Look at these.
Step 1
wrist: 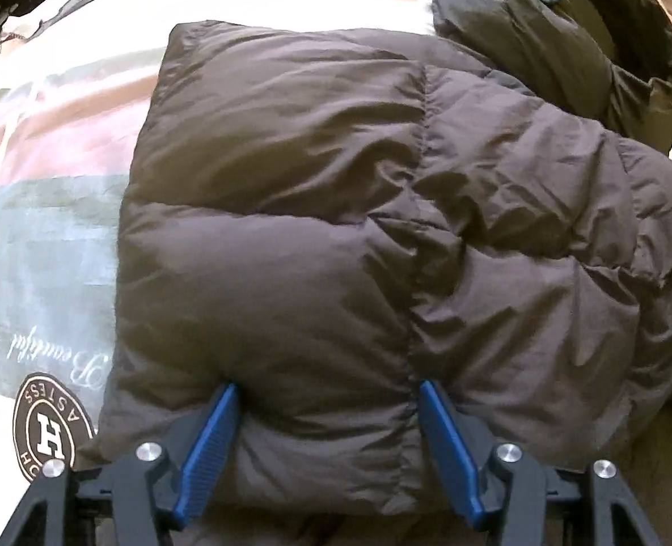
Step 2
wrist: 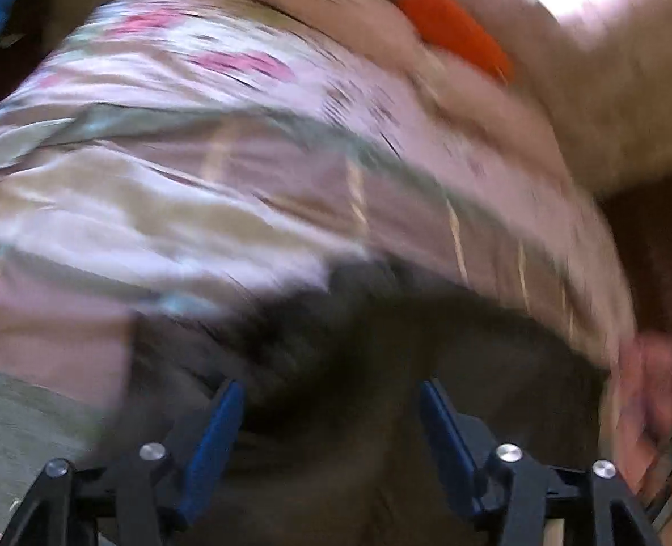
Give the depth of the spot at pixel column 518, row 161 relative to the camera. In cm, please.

91.1

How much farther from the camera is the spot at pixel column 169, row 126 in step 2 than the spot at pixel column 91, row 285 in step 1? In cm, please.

23.6

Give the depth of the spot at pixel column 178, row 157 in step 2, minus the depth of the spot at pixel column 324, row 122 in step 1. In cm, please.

27.0

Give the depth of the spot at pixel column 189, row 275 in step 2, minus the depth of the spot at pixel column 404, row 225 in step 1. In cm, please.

22.2

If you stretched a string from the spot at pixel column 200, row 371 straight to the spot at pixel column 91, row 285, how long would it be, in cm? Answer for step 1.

11.4

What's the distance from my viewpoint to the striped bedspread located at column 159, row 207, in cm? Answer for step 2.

34.8

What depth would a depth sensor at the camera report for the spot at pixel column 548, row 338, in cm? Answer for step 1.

10.2

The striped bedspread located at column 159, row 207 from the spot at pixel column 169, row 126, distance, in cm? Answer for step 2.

13.7

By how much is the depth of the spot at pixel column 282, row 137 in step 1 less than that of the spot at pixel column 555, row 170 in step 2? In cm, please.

87.2

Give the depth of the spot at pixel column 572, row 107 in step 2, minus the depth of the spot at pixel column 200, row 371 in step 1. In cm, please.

93.3

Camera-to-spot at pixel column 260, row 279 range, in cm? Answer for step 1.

10.4

